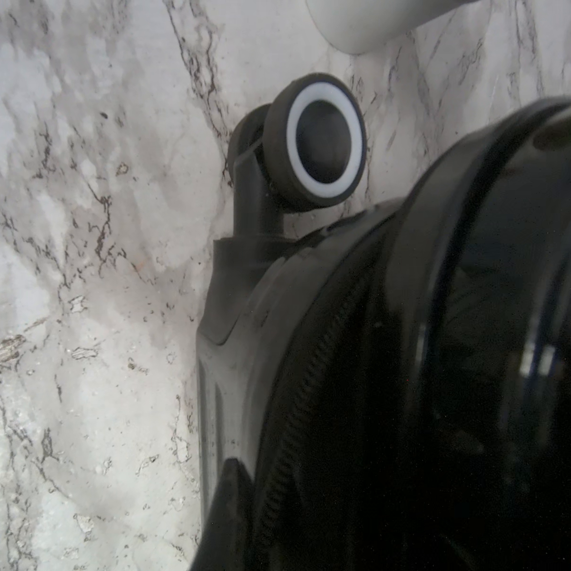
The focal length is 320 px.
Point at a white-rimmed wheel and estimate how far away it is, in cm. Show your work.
Location: (315, 145)
Opposite edges: (264, 151), (365, 131)
Apparent size = sqrt((365 - 264)^2 + (151 - 131)^2) = 103 px
Physical size ≈ 4.6 cm
Depth = focal length * physical size / apparent size = 320 * 4.6 / 103 = 14.3 cm
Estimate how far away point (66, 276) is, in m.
0.151
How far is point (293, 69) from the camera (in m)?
0.184
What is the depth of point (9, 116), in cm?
13.6
